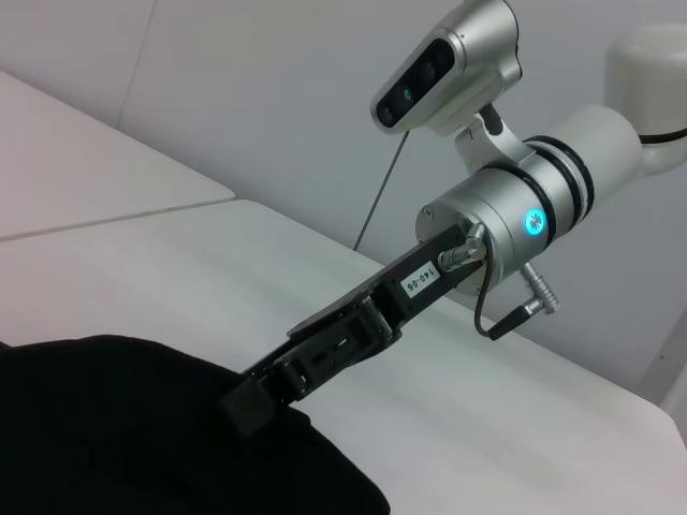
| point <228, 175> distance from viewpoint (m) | 0.867 |
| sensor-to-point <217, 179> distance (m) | 0.872 |
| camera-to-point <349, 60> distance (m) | 0.791 |
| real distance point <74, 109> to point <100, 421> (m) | 0.658 |
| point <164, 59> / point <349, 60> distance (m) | 0.248 |
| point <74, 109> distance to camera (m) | 0.873 |
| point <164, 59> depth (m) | 0.856 |
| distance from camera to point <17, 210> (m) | 0.529 |
